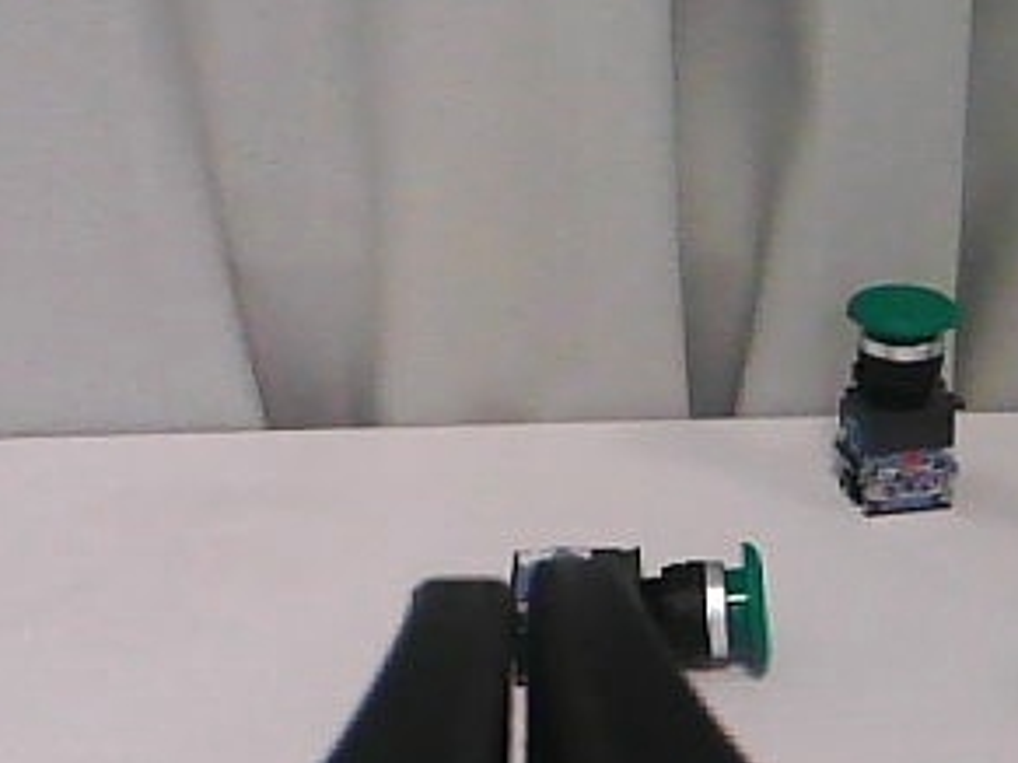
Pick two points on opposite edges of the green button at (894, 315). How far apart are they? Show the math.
Real span ≈ 3.8 cm
Endpoints: (848, 315), (960, 315)
Span in the image = 960 - 848 = 112 px
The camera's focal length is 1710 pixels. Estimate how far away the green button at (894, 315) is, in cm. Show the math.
Depth = focal length × real span / span in the image = 1710 × 3.8 / 112 = 58.0 cm
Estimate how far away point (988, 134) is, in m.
0.66
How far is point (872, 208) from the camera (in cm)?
64.8
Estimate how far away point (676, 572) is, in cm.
52.0
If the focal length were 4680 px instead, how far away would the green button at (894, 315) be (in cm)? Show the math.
Depth = focal length × real span / span in the image = 4680 × 3.8 / 112 = 158.8 cm
